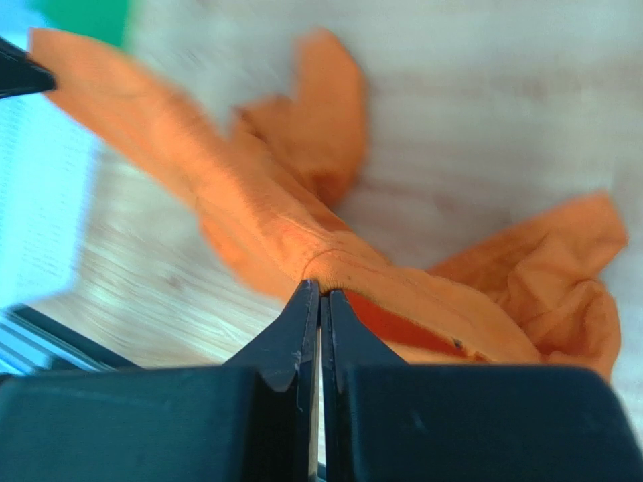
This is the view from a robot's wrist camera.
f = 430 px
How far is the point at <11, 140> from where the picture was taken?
approx. 68.2 centimeters

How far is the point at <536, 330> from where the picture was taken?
approx. 30.4 centimeters

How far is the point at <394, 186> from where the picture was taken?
approx. 38.8 centimeters

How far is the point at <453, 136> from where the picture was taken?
approx. 36.6 centimeters

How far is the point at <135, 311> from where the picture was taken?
approx. 54.5 centimeters

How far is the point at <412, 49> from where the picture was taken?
approx. 38.9 centimeters

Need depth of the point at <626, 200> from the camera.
approx. 30.3 centimeters

